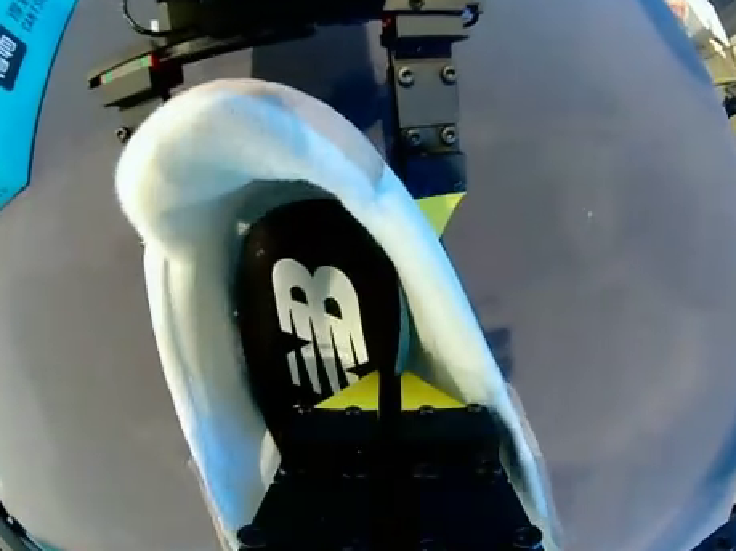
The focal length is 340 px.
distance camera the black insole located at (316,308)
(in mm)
108mm
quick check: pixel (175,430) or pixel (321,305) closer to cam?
Pixel (321,305)
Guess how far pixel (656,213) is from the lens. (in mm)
158mm
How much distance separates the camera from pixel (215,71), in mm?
165mm
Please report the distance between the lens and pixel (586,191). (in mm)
160mm
